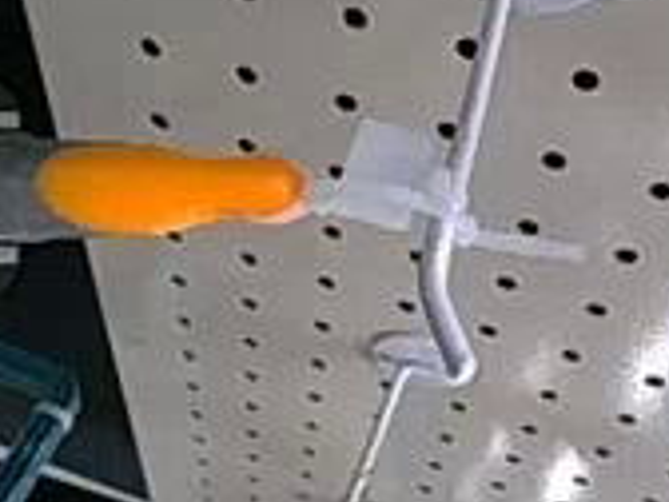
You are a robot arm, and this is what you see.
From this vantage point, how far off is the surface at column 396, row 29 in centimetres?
20.8 centimeters.
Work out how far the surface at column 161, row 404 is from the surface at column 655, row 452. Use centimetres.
23.2 centimeters.
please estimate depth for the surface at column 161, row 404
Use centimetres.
43.3 centimeters.
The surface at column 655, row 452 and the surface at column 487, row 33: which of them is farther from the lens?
The surface at column 655, row 452.
